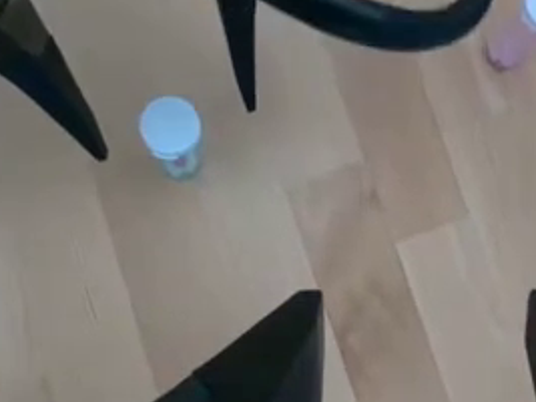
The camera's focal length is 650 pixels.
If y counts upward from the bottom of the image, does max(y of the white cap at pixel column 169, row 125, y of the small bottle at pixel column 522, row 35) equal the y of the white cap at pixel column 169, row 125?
no
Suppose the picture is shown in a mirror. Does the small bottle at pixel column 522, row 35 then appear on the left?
yes
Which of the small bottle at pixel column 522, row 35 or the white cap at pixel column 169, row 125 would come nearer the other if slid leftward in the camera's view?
the small bottle
